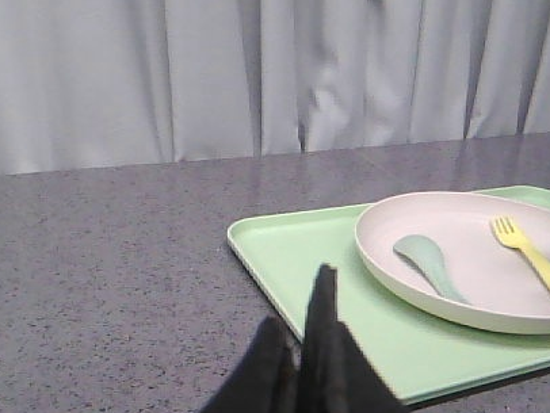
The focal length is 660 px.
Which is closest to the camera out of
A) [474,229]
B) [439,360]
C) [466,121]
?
[439,360]

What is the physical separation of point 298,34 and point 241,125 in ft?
0.418

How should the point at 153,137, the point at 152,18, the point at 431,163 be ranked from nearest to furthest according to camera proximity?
1. the point at 152,18
2. the point at 153,137
3. the point at 431,163

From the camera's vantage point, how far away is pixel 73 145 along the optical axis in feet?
2.437

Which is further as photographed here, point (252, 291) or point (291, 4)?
point (291, 4)

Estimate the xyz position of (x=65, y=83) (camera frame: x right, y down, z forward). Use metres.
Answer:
(-0.218, -0.128, 0.711)

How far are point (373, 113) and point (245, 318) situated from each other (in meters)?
0.469

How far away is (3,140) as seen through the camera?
2.344 feet

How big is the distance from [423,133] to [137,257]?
501 mm

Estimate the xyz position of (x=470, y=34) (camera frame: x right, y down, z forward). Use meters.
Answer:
(0.262, -0.230, 0.884)

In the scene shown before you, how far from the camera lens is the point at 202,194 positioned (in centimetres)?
69.8

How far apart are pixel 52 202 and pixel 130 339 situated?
255 mm

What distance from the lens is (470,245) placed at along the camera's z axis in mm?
595

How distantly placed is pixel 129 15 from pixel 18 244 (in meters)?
0.275

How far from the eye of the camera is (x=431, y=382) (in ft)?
1.374

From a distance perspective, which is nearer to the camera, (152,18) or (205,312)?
(205,312)

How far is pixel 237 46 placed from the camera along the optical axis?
0.759 metres

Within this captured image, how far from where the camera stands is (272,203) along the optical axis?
68.4 cm

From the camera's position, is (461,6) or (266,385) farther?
(461,6)

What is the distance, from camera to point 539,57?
0.941 m

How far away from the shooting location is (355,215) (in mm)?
653

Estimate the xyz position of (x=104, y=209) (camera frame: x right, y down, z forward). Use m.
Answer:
(-0.163, 0.003, 0.650)

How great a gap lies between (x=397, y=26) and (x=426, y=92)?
0.355 feet
